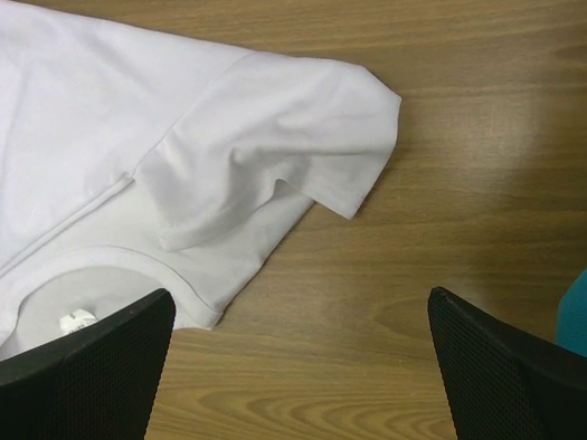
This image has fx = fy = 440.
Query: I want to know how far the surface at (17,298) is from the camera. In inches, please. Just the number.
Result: 12.9
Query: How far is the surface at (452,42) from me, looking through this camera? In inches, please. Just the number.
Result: 8.9
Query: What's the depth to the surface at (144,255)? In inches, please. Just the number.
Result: 11.5
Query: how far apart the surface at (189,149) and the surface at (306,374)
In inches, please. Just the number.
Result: 6.2
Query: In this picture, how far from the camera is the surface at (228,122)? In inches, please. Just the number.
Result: 10.0
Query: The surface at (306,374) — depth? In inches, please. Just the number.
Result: 10.7
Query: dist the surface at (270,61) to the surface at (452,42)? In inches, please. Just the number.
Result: 3.8
